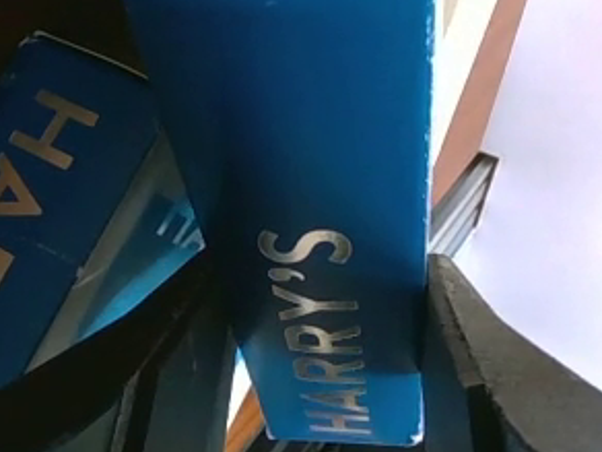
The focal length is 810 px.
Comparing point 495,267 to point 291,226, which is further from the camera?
point 495,267

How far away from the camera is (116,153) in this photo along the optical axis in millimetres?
134

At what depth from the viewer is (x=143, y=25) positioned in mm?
83

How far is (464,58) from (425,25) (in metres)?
0.238

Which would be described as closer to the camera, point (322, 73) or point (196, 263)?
point (322, 73)

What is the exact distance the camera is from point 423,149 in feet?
0.320

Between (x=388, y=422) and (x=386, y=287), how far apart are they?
0.053m

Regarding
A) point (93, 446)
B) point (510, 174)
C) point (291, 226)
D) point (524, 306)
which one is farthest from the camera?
point (524, 306)

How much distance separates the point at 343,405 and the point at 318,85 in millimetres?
87

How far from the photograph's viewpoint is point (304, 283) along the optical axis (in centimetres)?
12.4

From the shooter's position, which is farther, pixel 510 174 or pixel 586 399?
pixel 510 174

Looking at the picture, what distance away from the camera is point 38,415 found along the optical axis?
7.8 cm

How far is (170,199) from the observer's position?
0.144 metres

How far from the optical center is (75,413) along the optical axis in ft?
0.259

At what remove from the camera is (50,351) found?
13.3 cm

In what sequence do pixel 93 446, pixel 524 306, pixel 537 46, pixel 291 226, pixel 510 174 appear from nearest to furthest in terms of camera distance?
pixel 93 446 → pixel 291 226 → pixel 537 46 → pixel 510 174 → pixel 524 306

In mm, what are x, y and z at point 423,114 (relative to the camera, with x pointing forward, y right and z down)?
(92, 14, -13)

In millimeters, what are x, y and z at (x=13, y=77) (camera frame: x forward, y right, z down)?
(143, -50, -26)

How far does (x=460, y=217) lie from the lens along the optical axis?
678 millimetres

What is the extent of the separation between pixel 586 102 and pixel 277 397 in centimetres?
56.1

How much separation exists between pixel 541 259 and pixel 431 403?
65.5 cm

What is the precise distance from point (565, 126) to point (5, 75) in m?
0.595

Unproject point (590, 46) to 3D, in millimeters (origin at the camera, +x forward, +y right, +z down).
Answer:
(624, 235, -145)
